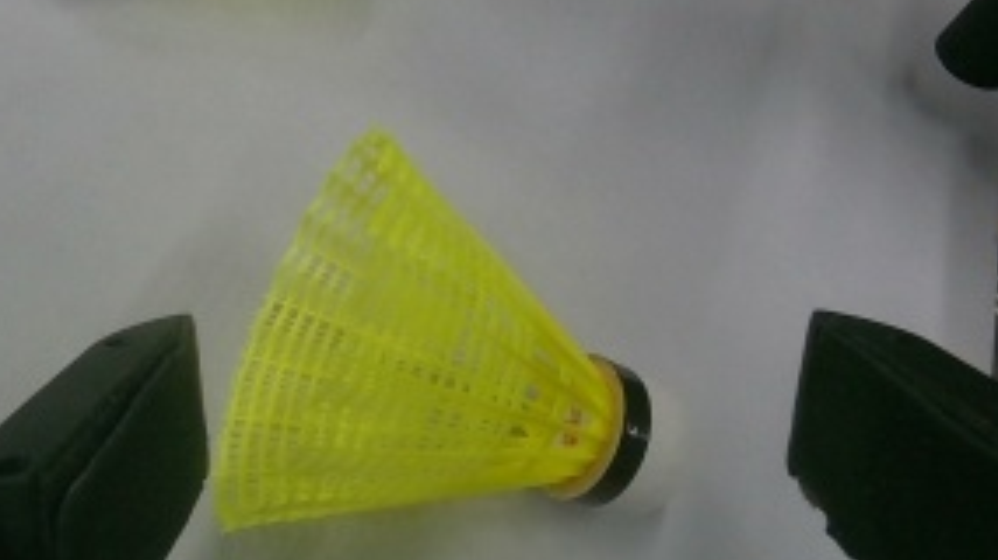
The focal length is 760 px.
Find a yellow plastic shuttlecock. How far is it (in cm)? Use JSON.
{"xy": [421, 393], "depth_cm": 11.7}
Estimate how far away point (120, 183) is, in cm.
16.0
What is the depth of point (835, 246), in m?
0.199
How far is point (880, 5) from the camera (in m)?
0.254
